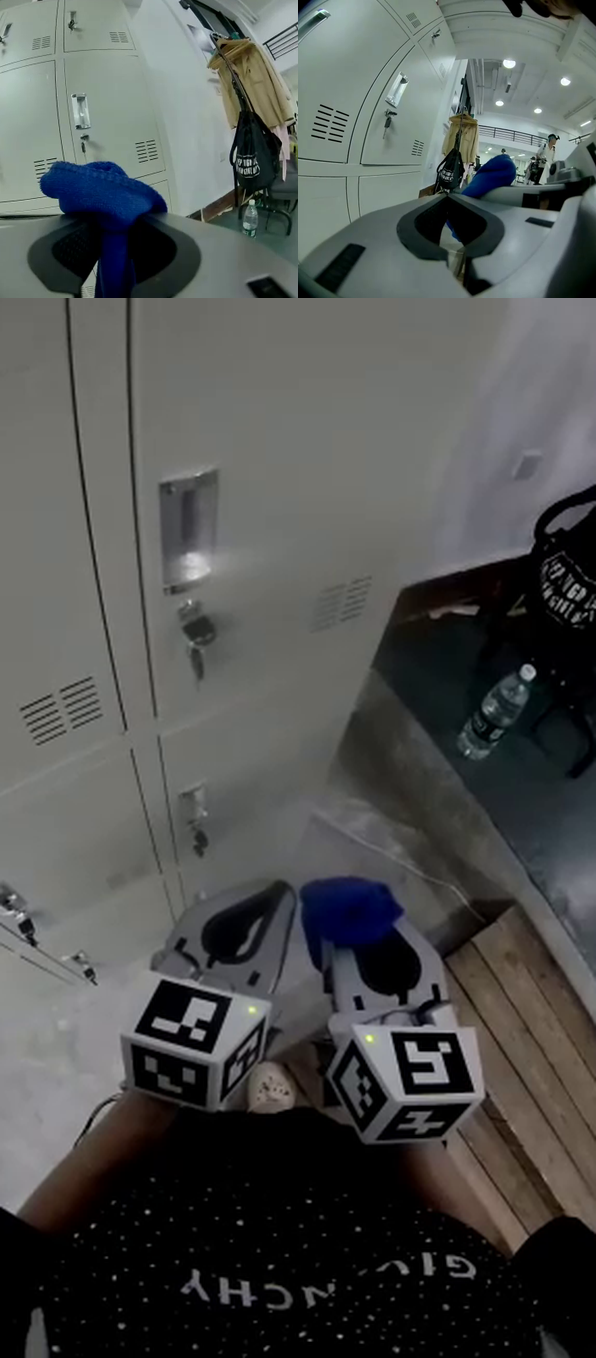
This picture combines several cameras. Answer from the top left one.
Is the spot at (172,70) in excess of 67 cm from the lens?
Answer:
Yes.
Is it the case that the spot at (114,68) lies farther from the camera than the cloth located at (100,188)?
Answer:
Yes.
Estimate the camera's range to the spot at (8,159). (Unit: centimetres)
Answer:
I'd estimate 21.2 cm.
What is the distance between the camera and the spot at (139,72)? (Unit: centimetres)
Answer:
It's about 40.3 cm away.
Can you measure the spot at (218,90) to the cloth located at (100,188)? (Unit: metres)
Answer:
It comes to 1.695 m.
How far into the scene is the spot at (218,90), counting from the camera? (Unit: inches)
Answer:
Looks like 54.3 in.
